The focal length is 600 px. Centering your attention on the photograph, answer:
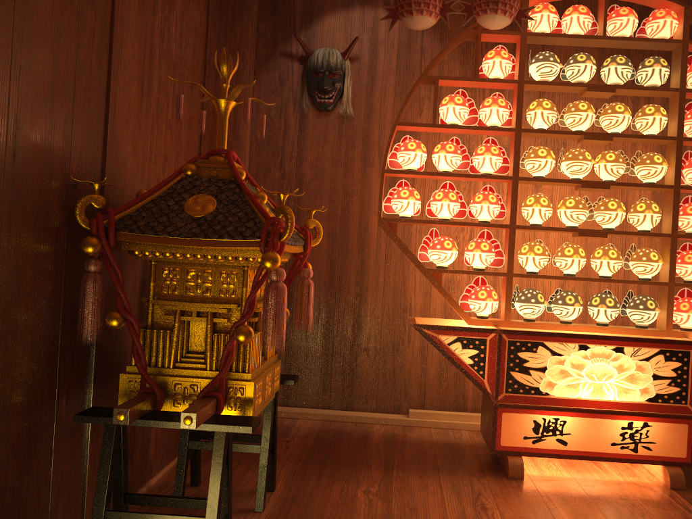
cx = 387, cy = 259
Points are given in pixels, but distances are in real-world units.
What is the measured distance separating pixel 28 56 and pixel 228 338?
85 cm

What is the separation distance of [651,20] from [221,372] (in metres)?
2.44

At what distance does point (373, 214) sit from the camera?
11.0 feet

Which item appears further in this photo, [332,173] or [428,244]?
[332,173]

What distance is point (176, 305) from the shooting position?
170cm

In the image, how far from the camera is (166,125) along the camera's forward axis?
7.21ft

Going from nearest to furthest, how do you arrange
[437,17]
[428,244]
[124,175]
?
[124,175] < [437,17] < [428,244]

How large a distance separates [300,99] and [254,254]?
1.93 meters

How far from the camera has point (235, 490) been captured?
223cm

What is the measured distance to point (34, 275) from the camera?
57.4 inches

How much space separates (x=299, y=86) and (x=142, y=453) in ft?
6.92

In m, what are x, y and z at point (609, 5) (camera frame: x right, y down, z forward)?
(1.24, -1.42, 3.34)

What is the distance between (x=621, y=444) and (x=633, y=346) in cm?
43

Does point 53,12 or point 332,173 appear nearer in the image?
point 53,12

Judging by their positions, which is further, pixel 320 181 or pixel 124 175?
pixel 320 181

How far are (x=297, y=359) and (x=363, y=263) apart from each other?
658mm

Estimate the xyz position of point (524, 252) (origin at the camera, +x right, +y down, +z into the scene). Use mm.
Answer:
(624, -32, 2735)

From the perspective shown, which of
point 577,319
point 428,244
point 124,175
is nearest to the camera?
point 124,175

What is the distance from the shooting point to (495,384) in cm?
259

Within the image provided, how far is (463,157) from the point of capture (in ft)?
9.24

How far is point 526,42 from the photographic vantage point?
2.72m

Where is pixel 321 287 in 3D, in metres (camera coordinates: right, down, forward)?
(-0.37, 0.16, 3.37)

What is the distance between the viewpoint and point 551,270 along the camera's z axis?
3.34 metres
